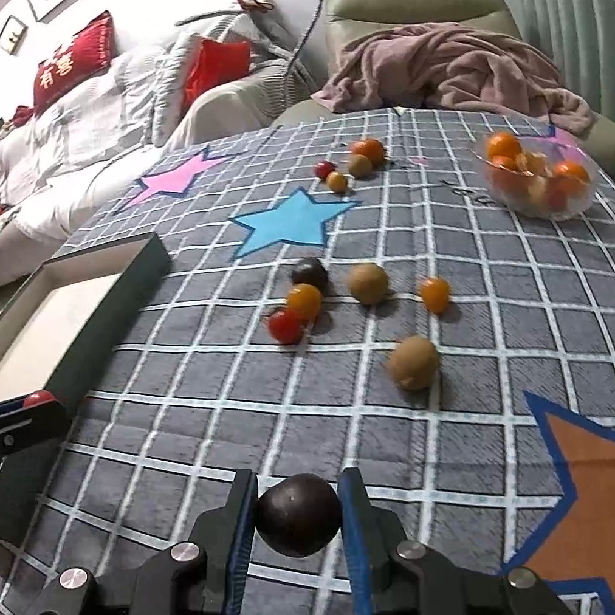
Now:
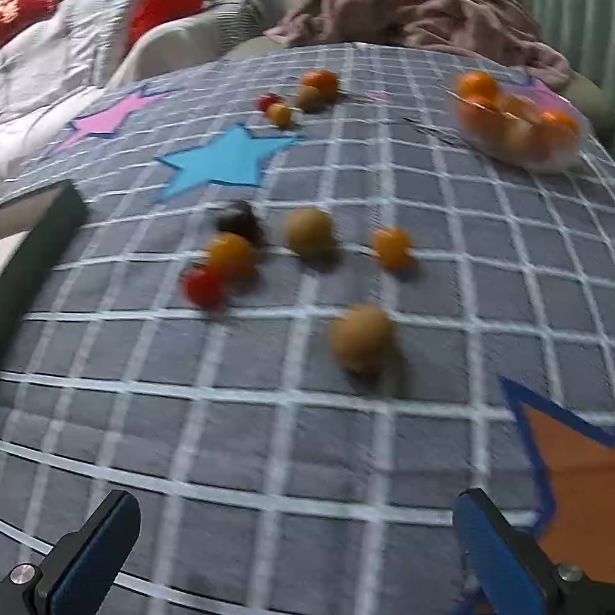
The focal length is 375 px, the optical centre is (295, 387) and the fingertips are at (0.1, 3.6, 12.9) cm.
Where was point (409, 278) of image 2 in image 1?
[450, 318]
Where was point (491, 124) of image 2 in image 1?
[514, 183]
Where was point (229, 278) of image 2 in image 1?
[306, 321]
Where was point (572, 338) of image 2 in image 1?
[587, 359]
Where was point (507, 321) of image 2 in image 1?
[531, 349]
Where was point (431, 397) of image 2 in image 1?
[470, 409]
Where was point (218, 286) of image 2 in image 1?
[298, 327]
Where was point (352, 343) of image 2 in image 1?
[406, 369]
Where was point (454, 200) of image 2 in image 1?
[486, 252]
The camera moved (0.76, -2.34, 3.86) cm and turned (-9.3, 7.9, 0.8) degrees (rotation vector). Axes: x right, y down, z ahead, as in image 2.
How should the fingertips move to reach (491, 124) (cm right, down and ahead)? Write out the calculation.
Same point in image 1: (514, 183)
Lens distortion: too large to triangulate
Depth by eye ≈ 19.0 cm
Right of the camera ≈ 13.9 cm
Down from the camera ≈ -18.7 cm
Offset = (right, down, depth) − fingertips = (13.9, -18.7, 19.0) − (0.1, 3.6, 12.9) = (13.8, -22.3, 6.1) cm
Would closing now pinch that exact spot? no
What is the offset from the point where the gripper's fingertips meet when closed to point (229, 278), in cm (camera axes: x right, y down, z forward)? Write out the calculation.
Same point in image 1: (306, 321)
Lens distortion: too large to triangulate
Depth by eye ≈ 18.5 cm
Right of the camera ≈ -3.4 cm
Down from the camera ≈ -5.6 cm
Offset = (right, down, depth) − fingertips = (-3.4, -5.6, 18.5) − (0.1, 3.6, 12.9) = (-3.5, -9.2, 5.6) cm
Would closing now pinch that exact spot? no
